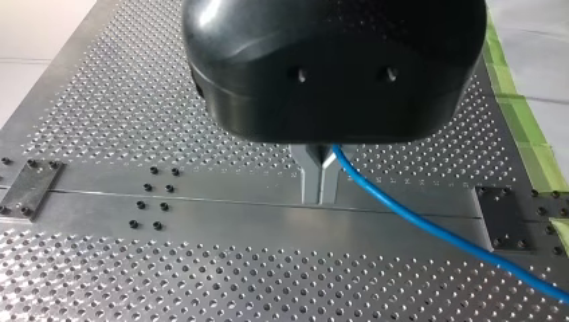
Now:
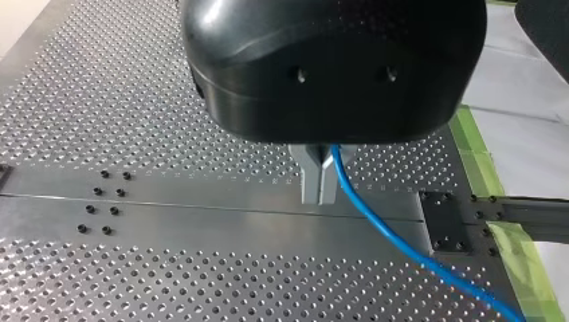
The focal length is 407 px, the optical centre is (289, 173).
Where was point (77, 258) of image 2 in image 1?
[129, 253]
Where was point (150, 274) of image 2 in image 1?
[201, 270]
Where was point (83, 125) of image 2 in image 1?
[132, 122]
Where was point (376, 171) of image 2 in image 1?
[428, 165]
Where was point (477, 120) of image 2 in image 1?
[533, 110]
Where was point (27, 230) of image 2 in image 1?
[81, 225]
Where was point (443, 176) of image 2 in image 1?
[500, 170]
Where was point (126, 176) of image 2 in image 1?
[175, 172]
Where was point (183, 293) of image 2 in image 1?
[234, 289]
